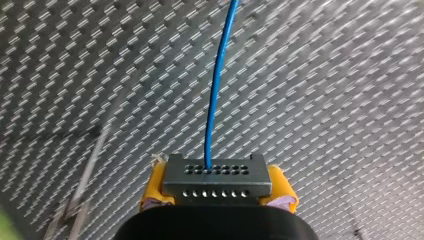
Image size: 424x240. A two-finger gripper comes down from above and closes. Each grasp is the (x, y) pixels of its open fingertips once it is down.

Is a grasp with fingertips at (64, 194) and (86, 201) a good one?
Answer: No

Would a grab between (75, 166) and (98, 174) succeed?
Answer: Yes

